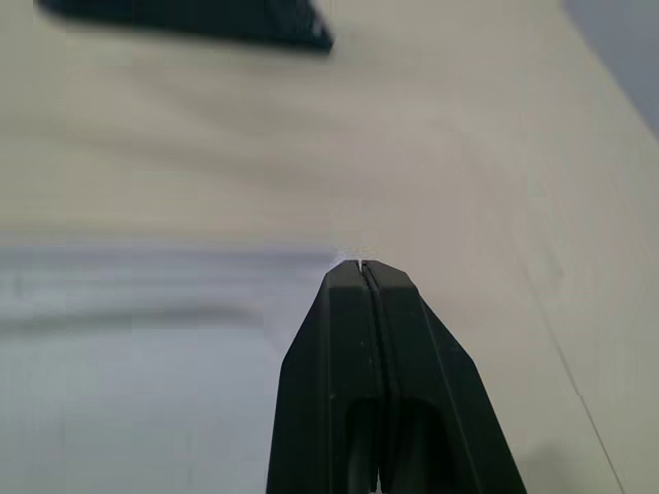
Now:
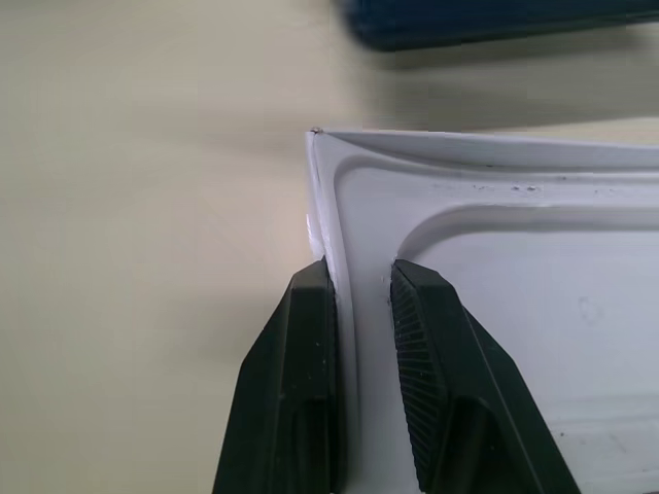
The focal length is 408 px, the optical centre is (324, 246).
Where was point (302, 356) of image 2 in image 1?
on the gripper
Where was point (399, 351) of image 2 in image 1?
on the gripper
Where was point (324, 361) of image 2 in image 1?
on the gripper
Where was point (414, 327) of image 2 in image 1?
on the gripper
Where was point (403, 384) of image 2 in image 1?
on the gripper
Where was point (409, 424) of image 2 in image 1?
on the gripper
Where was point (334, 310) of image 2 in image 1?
on the gripper
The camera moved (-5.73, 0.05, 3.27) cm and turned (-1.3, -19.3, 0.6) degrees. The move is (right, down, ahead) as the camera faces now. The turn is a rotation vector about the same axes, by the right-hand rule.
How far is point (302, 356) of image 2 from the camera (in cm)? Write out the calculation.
In image 1: it moves with the camera, so can't triangulate
Estimated depth ≈ 6.4 cm
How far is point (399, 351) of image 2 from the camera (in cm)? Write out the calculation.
In image 1: it moves with the camera, so can't triangulate
Estimated depth ≈ 7.7 cm
